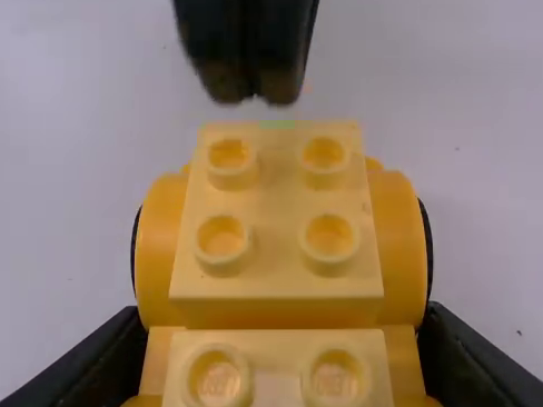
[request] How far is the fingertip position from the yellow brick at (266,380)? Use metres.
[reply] 0.035
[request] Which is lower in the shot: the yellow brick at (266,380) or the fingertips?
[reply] the yellow brick at (266,380)
